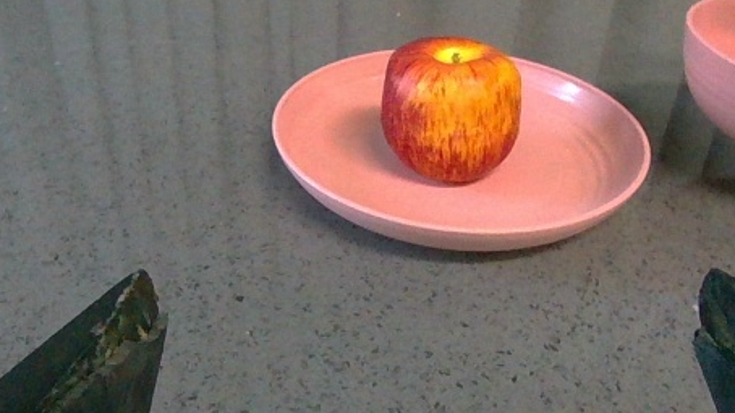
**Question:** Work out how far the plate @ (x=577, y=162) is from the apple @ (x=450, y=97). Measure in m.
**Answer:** 0.098 m

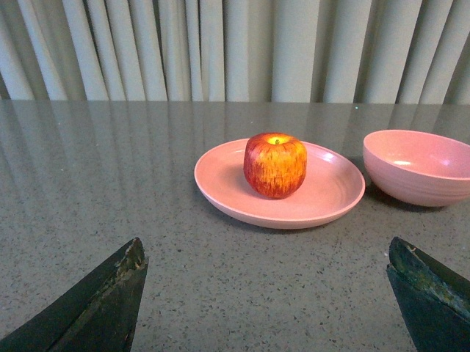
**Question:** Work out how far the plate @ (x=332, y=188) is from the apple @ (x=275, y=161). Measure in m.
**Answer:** 0.098 m

